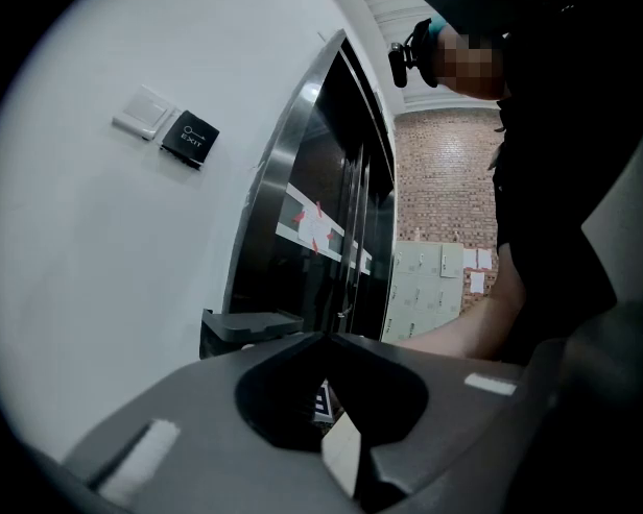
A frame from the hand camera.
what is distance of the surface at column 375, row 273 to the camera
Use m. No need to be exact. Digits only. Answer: 2.0
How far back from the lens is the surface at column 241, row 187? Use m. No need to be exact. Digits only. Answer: 0.3
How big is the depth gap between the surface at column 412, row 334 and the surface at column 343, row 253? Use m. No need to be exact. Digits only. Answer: 0.5
